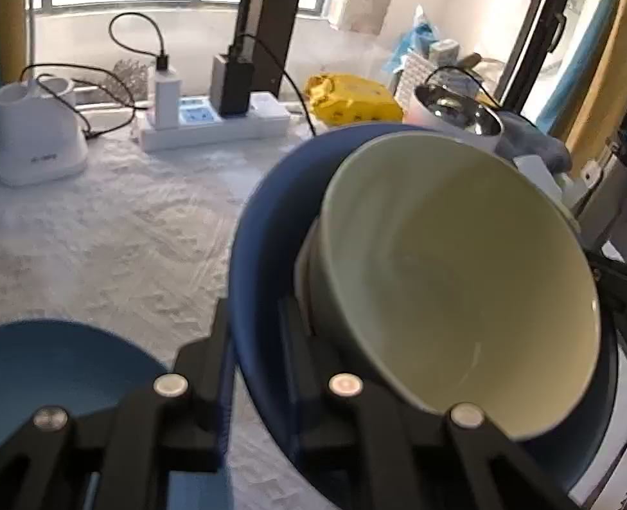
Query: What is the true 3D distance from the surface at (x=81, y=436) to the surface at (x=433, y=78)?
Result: About 55.8 cm
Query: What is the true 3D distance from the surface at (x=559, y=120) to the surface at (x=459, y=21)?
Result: About 165.7 cm
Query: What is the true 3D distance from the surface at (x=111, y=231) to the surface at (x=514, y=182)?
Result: About 29.8 cm
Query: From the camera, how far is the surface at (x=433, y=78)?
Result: About 49.5 cm
